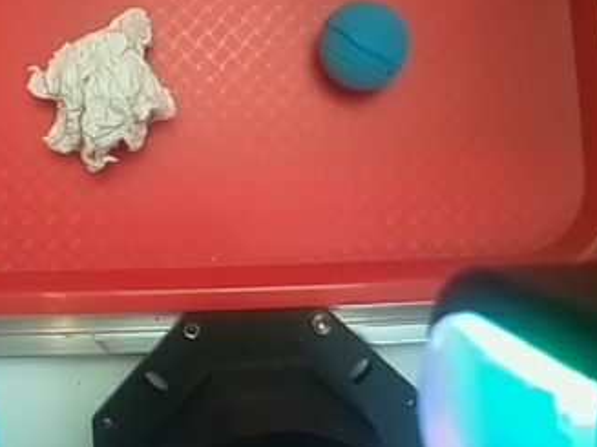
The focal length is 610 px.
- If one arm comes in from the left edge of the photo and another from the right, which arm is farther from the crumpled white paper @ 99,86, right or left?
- right
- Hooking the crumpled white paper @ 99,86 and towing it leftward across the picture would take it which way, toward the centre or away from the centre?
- away from the centre
